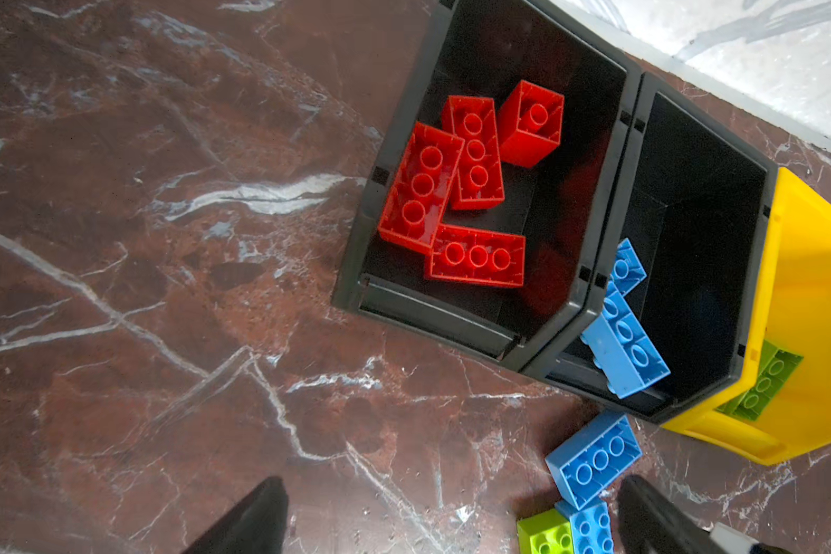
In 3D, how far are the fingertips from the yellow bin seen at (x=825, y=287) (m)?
0.345
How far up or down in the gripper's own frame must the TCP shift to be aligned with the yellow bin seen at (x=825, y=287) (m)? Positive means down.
0.031
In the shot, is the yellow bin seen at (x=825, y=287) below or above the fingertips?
above
